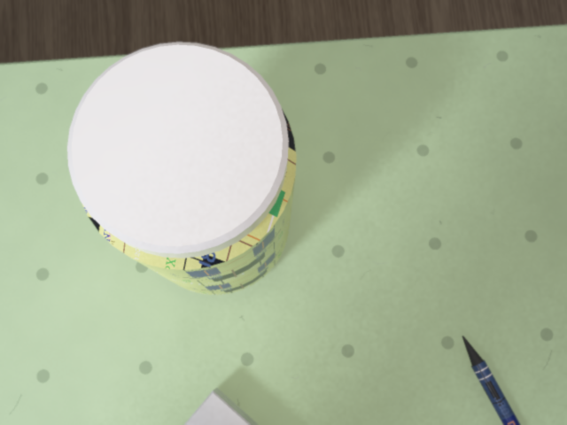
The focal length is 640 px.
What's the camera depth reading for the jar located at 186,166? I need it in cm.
Roughly 20.4 centimeters
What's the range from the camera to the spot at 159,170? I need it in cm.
Roughly 20.4 centimeters
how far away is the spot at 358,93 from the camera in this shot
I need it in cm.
Roughly 36.3 centimeters
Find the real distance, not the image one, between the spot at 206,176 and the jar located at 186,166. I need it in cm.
Roughly 0.7 centimeters
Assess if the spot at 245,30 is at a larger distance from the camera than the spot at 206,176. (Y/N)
Y
